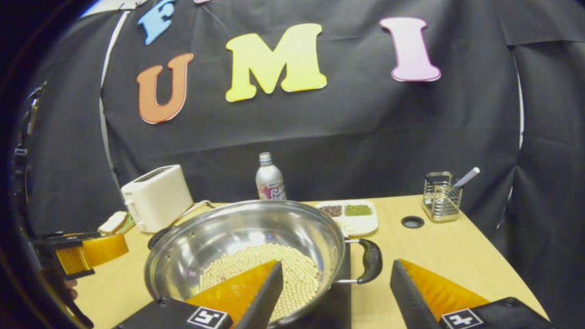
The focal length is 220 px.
**Question:** For this photo, is the spot at (290, 244) or the spot at (450, 41) closer to the camera?
**Answer:** The spot at (290, 244)

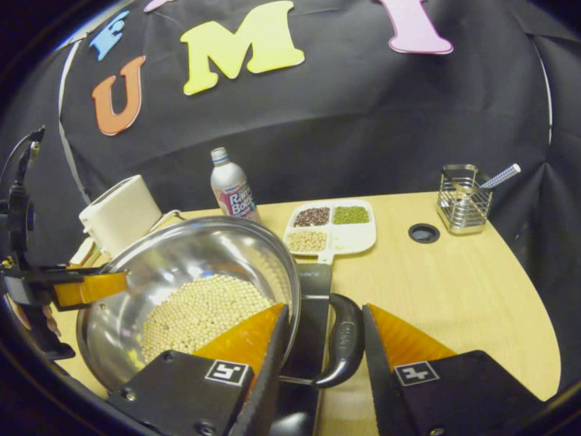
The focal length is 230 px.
**Question:** For this photo, is the spot at (283, 250) or the spot at (358, 104) closer to the camera?
**Answer:** The spot at (283, 250)

